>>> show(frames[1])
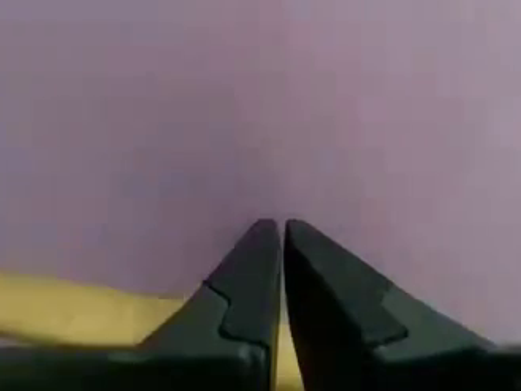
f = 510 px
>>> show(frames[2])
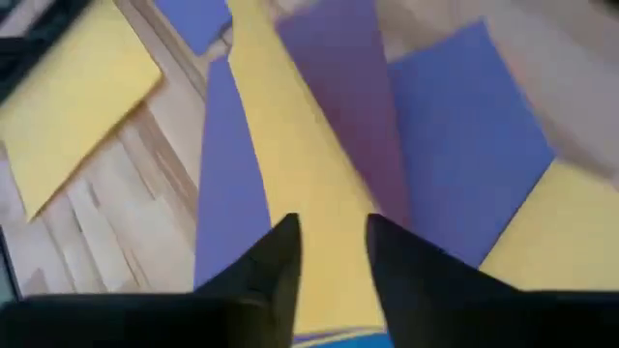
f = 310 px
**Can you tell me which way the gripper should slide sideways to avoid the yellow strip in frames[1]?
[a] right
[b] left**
a

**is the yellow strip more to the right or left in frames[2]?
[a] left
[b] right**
b

